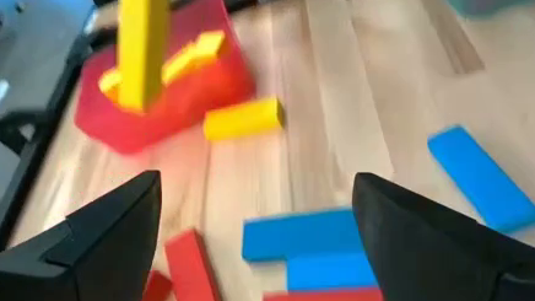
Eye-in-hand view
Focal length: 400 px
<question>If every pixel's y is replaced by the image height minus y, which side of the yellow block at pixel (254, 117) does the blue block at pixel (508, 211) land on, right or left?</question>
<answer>right</answer>
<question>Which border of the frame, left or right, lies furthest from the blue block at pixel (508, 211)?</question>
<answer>left</answer>
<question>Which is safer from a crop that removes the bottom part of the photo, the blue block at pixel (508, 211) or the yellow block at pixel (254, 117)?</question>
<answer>the yellow block</answer>
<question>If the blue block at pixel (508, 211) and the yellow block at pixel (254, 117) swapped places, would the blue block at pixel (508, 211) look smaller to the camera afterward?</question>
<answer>yes</answer>
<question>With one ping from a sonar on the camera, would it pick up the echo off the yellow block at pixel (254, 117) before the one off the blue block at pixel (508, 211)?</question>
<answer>no</answer>
